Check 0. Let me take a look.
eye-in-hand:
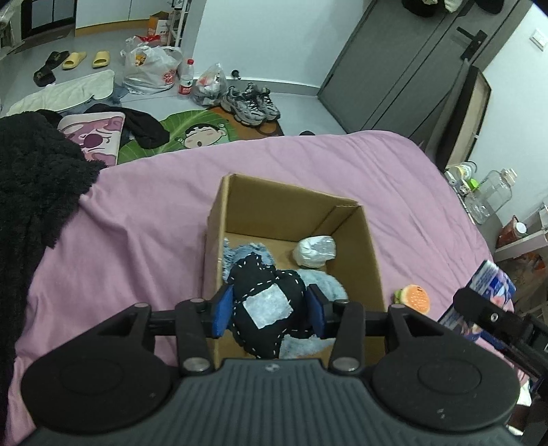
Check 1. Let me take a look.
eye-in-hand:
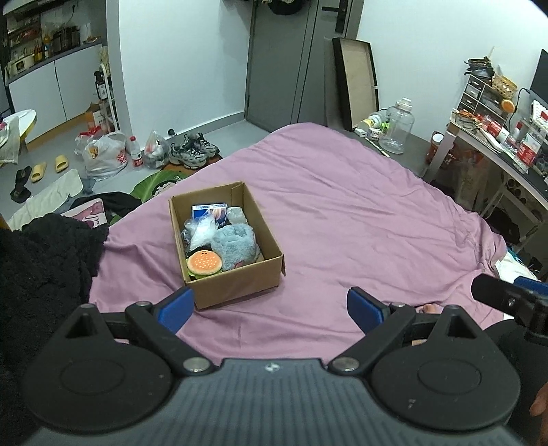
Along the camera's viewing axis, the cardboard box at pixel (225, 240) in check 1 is 421 millimetres out.
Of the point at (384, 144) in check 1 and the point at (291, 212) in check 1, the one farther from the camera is the point at (384, 144) in check 1.
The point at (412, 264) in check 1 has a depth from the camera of 486 millimetres.
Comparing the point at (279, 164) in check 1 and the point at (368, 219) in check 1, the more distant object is the point at (279, 164) in check 1.
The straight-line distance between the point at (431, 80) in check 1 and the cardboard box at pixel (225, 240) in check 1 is 1175 millimetres.
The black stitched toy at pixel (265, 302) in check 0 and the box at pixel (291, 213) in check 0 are 151 millimetres apart.
